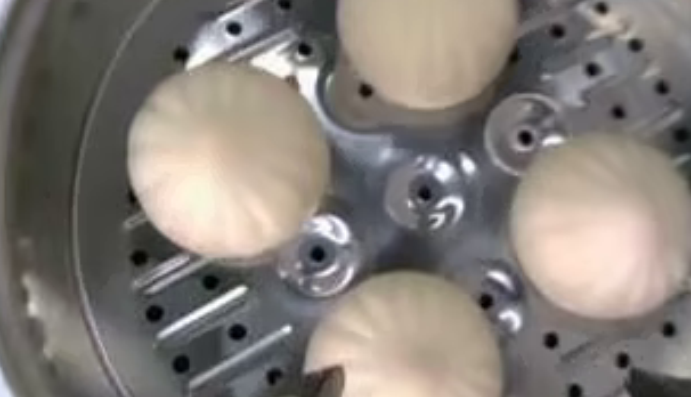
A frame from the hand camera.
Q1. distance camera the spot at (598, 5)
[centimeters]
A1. 32.9

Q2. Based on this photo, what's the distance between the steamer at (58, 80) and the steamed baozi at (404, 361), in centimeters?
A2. 16.6

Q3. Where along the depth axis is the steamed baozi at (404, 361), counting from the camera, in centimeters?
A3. 25.9

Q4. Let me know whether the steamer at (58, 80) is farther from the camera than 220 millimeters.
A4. Yep

